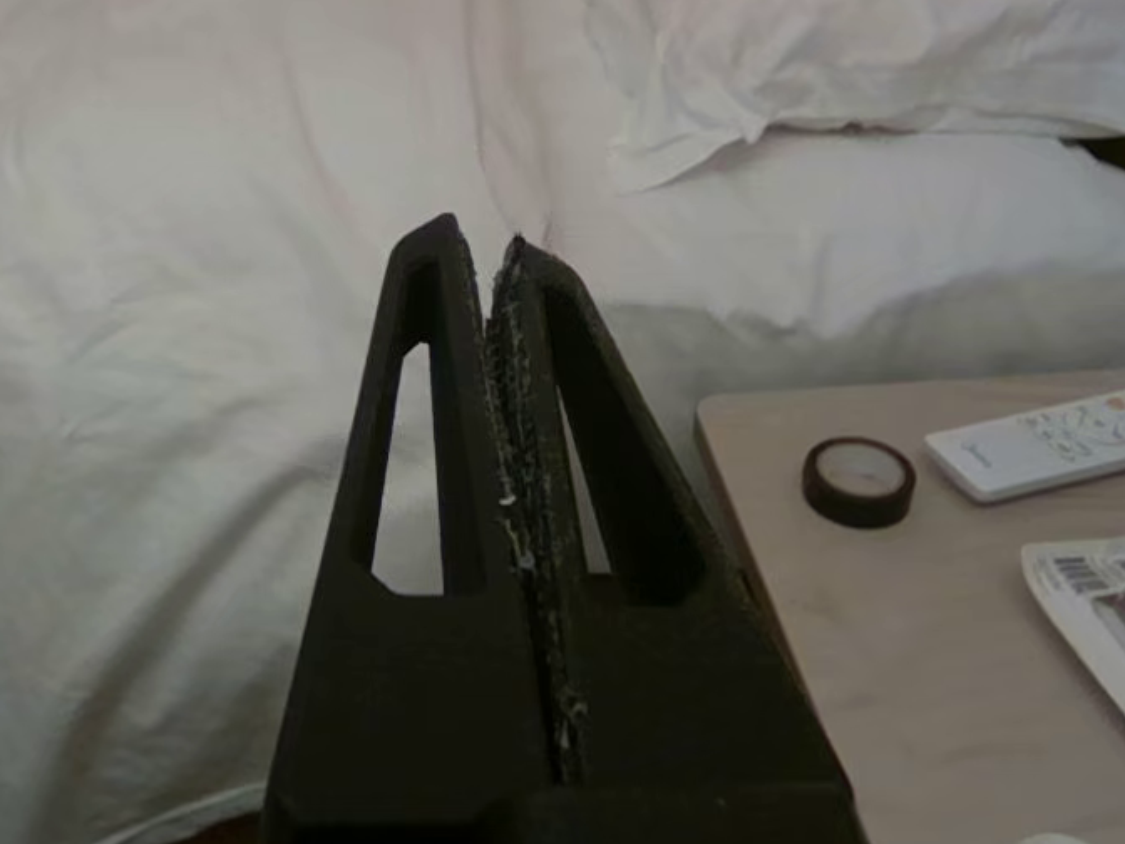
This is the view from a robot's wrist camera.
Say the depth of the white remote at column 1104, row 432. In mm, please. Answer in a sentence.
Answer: In camera coordinates, the white remote at column 1104, row 432 has a depth of 595 mm.
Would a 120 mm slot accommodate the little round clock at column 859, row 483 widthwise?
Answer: yes
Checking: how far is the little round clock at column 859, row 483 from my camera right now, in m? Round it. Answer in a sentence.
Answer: The distance from the camera to the little round clock at column 859, row 483 is 0.57 m.
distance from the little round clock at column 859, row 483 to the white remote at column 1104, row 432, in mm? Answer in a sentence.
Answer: A straight line from the little round clock at column 859, row 483 to the white remote at column 1104, row 432 would be 151 mm long.
